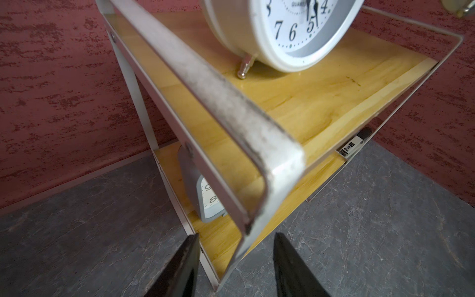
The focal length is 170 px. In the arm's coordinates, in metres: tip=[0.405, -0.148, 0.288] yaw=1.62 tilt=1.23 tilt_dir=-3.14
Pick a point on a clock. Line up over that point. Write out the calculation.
Clock: at (286, 33)
Where the gripper would land: (236, 241)
Offset right in the picture ≈ 0.019 m
Offset up in the picture ≈ 0.075 m
Picture right, in the arm's axes = (cos(yaw), sin(yaw)) = (cos(1.62), sin(1.62)) = (-0.049, 0.999)
Picture up, in the arm's axes = (-sin(yaw), cos(yaw)) = (-0.999, -0.049)
Move = offset right × picture right + offset up × picture up = 0.019 × (-0.049, 0.999) + 0.075 × (-0.999, -0.049) = (-0.076, 0.015) m
Goal = tip + move = (0.405, -0.148) + (-0.076, 0.015) = (0.329, -0.133) m
Length of the move = √((-0.076)² + 0.015²) = 0.077 m
Lined up before moving (within 0.02 m)? 0.077 ≥ 0.02, so no
